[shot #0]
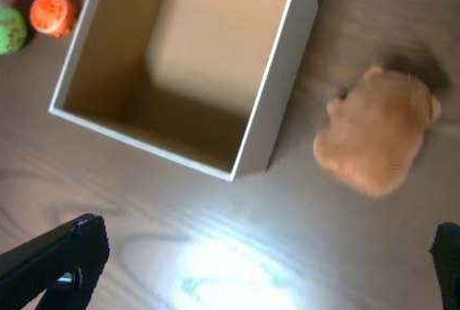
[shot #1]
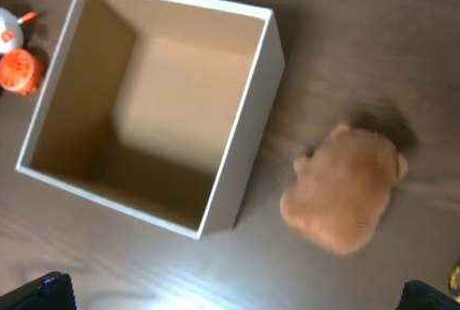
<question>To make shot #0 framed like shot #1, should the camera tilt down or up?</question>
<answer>up</answer>
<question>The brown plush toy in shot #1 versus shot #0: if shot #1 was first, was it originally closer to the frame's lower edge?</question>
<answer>yes</answer>
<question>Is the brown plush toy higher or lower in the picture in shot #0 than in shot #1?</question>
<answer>higher</answer>
